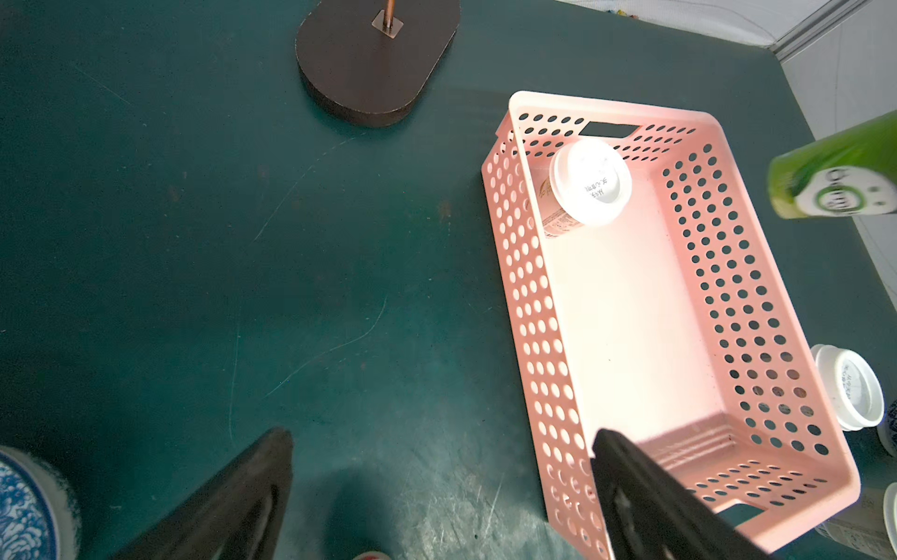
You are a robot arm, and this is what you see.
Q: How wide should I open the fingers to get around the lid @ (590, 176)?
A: 7.0 centimetres.
